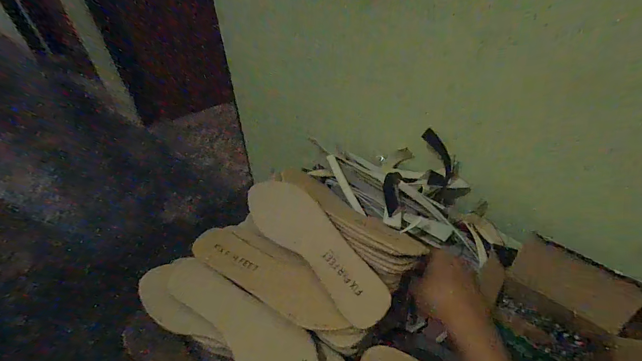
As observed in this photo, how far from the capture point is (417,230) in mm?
422

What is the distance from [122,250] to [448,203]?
1.331 feet

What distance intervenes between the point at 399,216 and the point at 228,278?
0.775 feet

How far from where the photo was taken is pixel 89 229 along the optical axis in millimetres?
143

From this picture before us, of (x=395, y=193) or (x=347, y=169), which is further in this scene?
(x=347, y=169)

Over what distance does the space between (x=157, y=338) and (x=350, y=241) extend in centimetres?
20.5

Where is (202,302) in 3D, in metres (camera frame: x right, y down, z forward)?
(-0.127, 0.132, 0.323)

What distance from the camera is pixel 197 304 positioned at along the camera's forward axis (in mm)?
319

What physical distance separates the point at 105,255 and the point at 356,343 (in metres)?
0.236

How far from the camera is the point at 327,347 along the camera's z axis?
0.978 feet

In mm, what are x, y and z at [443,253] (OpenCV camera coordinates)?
(168, 100, 411)

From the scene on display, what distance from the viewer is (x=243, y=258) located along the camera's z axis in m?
0.369

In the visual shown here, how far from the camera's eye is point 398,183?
1.453ft

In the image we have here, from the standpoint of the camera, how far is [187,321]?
1.011 ft

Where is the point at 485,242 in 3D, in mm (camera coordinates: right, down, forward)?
(226, 86, 413)

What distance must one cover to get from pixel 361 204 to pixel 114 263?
0.324 meters

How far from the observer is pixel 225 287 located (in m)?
0.343

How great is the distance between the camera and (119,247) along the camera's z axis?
6.91 inches

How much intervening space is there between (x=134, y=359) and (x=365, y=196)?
1.071 ft
